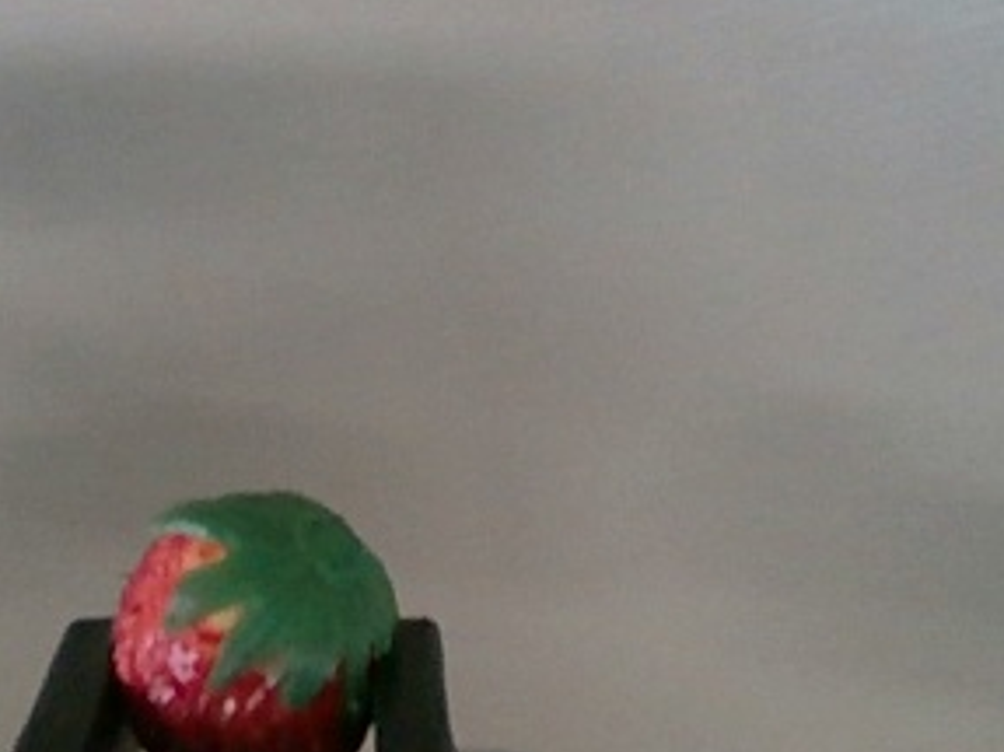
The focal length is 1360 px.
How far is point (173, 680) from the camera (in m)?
0.135
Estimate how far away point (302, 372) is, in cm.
27.5
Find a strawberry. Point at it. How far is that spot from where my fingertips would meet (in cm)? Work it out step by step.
Where the fingertips would meet: at (251, 690), depth ≈ 16.4 cm
Strawberry: at (257, 610), depth ≈ 13.4 cm
Forward = object depth - fingertip depth = 13.4 - 16.4 = -3.0 cm
Right of the fingertips ≈ 0.2 cm
Down from the fingertips ≈ -1.9 cm
Distance = sqrt(forward^2 + right^2 + down^2) = sqrt((-3.0)^2 + 0.2^2 + (-1.9)^2) = 3.6 cm
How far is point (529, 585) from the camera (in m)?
0.272
